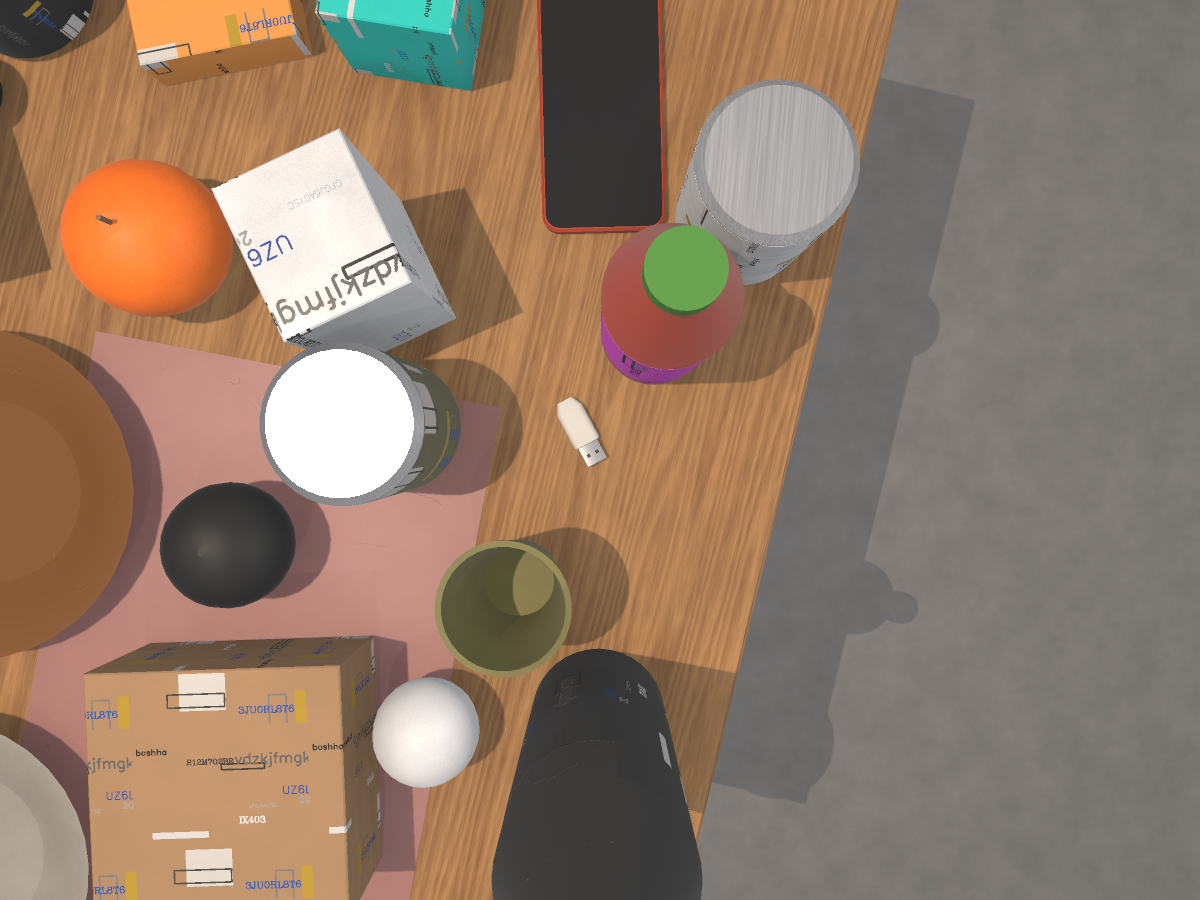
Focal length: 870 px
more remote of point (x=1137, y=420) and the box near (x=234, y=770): point (x=1137, y=420)
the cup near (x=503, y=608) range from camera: 494 mm
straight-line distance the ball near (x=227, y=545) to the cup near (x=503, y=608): 150 mm
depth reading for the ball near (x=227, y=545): 432 mm
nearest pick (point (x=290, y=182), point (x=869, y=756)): point (x=290, y=182)
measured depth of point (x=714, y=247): 306 mm
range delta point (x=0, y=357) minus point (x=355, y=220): 103 mm
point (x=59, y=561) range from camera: 491 mm
